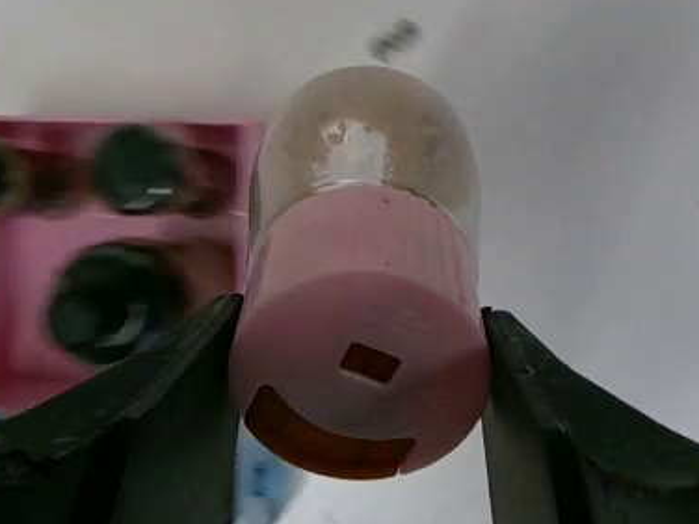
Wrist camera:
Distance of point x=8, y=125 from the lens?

about 37.3 cm

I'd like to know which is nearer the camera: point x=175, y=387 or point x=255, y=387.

point x=175, y=387

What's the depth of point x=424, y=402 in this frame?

about 12.8 cm

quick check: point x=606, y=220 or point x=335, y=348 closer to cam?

point x=335, y=348

